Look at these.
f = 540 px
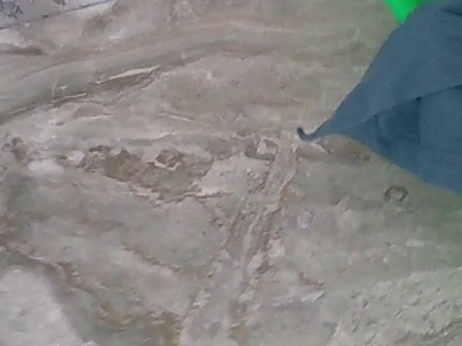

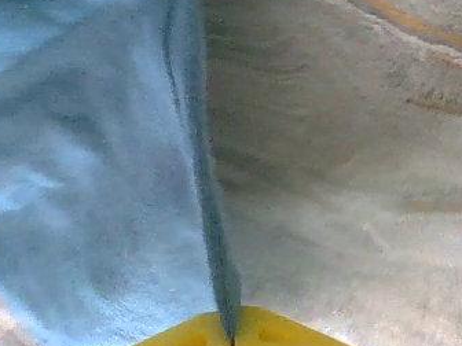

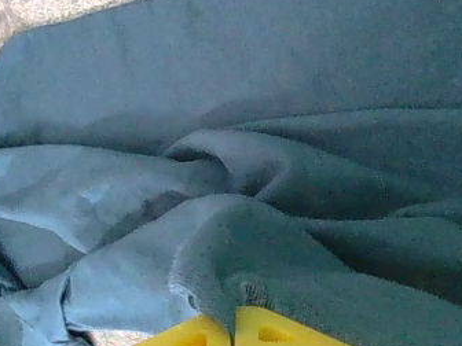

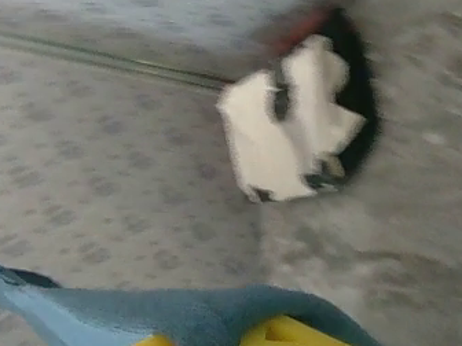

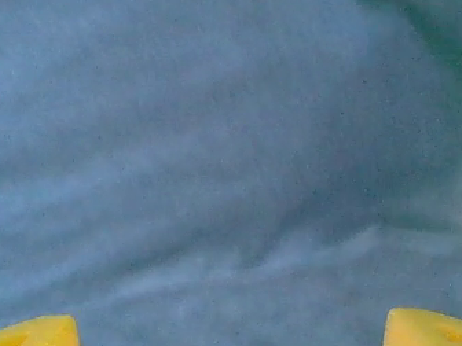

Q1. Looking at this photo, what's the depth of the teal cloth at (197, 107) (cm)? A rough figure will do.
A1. Looking through the camera, the teal cloth at (197, 107) is about 19 centimeters away.

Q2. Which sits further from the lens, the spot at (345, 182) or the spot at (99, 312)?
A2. Out of the spot at (99, 312) and the spot at (345, 182), the one further from the camera is the spot at (99, 312).

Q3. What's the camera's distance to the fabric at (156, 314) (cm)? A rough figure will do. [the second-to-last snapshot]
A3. In camera coordinates, the fabric at (156, 314) has a depth of 9 centimeters.

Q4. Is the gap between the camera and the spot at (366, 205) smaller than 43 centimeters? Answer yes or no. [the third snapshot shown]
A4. yes

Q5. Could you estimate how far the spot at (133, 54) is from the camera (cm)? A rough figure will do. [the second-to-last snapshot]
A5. Relative to the camera, the spot at (133, 54) sits at a depth of 100 centimeters.

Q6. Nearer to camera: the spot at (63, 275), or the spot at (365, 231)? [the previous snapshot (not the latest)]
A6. Looking at the spot at (63, 275) and the spot at (365, 231), what sits nearer the lens is the spot at (365, 231).

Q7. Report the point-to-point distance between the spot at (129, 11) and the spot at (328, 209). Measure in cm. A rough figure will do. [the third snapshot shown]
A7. distance from the spot at (129, 11) to the spot at (328, 209) is roughly 15 centimeters

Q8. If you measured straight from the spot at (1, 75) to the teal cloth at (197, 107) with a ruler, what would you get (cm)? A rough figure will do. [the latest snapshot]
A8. The Euclidean distance from the spot at (1, 75) to the teal cloth at (197, 107) measures 9 centimeters.

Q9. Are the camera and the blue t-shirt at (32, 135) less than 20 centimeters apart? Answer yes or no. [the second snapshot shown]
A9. yes

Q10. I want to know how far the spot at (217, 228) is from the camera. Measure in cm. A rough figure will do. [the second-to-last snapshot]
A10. The image puts the spot at (217, 228) at a depth of 102 centimeters.

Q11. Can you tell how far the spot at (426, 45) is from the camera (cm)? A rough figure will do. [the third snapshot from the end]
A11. The spot at (426, 45) sits 18 centimeters from the camera.

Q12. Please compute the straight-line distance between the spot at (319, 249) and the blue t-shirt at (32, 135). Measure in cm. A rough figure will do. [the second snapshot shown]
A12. distance from the spot at (319, 249) to the blue t-shirt at (32, 135) is roughly 8 centimeters

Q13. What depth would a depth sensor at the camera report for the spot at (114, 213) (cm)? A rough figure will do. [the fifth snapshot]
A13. Relative to the camera, the spot at (114, 213) sits at a depth of 22 centimeters.

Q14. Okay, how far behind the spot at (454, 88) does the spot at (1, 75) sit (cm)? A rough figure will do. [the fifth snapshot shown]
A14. The additional distance from the camera to the spot at (1, 75), beyond the spot at (454, 88), is 7 centimeters.

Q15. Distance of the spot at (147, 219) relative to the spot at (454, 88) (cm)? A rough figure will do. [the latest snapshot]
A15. The actual distance between the spot at (454, 88) and the spot at (147, 219) is close to 12 centimeters.

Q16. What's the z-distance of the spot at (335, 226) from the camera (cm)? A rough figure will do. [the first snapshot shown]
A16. Along the camera's viewing axis, the spot at (335, 226) is 36 centimeters out.

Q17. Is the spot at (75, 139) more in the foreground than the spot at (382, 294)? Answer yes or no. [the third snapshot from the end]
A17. no

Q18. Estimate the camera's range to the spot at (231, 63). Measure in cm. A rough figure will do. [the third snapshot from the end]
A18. Looking through the camera, the spot at (231, 63) is about 24 centimeters away.

